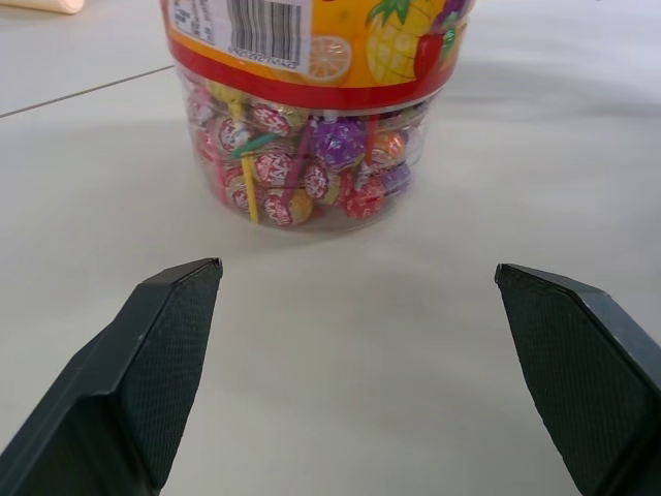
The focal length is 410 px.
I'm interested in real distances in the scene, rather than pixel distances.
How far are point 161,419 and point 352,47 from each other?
123 mm

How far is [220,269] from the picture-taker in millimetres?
105

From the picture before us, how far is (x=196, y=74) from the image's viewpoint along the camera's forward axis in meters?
0.155

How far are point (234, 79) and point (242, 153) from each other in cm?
3.3

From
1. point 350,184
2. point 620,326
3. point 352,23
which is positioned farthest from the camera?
point 350,184

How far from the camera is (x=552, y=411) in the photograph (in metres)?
0.077

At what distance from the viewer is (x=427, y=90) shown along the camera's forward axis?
0.523ft

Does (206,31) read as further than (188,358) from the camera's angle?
Yes

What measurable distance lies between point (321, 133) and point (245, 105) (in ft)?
0.102

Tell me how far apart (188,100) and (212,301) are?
11.3 cm

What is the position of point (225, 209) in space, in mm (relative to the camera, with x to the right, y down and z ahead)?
(-53, -20, 204)

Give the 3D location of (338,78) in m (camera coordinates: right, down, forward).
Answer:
(0.003, -0.060, 0.142)

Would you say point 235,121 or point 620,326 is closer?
point 620,326

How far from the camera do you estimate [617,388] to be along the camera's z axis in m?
0.061

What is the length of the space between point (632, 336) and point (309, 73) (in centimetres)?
12.0

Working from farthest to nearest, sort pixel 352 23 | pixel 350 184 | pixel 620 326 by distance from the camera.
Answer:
pixel 350 184 → pixel 352 23 → pixel 620 326

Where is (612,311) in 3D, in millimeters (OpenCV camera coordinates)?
(49, 11, 69)

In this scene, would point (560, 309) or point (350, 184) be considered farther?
point (350, 184)

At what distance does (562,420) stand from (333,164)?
0.125 m

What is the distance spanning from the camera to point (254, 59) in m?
0.140

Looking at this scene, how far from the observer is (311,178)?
174 millimetres

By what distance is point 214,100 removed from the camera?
160 millimetres

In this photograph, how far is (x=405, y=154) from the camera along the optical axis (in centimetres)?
18.8
